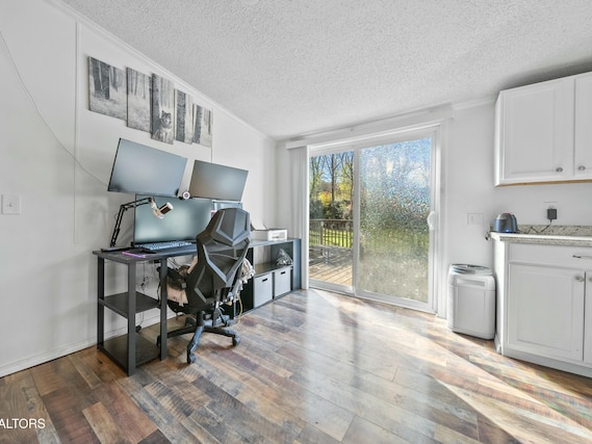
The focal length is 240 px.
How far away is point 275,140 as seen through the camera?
4.01m

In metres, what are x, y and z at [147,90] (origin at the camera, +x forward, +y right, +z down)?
(2.21, -1.41, -1.24)

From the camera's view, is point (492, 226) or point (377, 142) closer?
point (492, 226)

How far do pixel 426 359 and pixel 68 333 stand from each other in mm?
2768

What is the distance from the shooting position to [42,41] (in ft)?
5.33

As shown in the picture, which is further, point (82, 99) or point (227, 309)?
point (227, 309)

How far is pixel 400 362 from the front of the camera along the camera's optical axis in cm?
187

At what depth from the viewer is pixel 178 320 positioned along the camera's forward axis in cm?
247

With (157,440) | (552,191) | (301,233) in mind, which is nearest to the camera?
(157,440)

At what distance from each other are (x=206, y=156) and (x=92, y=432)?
248 centimetres

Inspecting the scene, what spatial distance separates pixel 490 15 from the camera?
1.61 m

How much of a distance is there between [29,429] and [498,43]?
3700 millimetres

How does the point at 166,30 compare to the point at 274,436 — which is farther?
the point at 166,30

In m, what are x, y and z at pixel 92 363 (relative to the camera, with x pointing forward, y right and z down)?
(1.69, -1.49, 1.03)

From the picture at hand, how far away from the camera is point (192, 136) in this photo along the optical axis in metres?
2.66

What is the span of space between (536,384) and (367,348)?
41.5 inches

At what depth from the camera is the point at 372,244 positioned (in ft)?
10.8

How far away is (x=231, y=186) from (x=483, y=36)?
2555 mm

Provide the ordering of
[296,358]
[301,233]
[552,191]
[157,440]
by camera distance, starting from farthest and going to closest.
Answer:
[301,233], [552,191], [296,358], [157,440]

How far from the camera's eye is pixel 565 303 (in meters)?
1.82

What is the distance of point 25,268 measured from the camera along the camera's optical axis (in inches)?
62.5

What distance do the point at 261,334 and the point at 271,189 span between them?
2323 millimetres

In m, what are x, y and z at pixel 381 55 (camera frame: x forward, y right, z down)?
(2.00, 0.68, -1.35)
